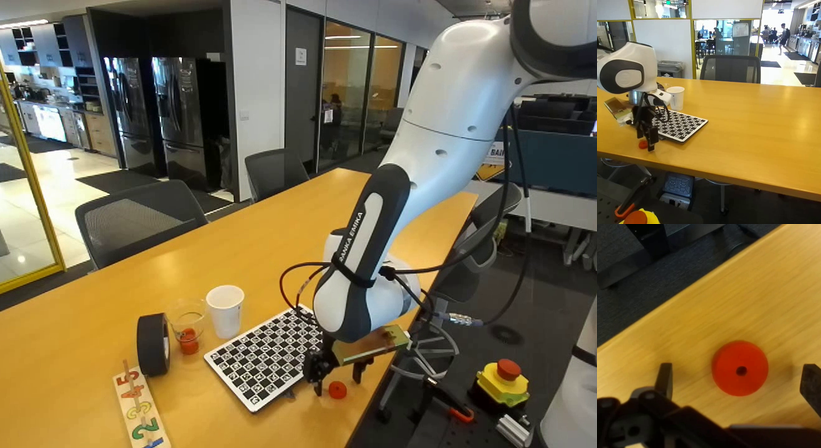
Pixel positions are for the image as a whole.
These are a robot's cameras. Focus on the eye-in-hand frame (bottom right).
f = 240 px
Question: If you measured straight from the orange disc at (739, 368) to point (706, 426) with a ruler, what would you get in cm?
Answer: 7.9 centimeters

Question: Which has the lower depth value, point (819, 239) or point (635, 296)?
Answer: point (819, 239)

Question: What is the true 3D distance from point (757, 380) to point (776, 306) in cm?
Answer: 5.0 centimeters

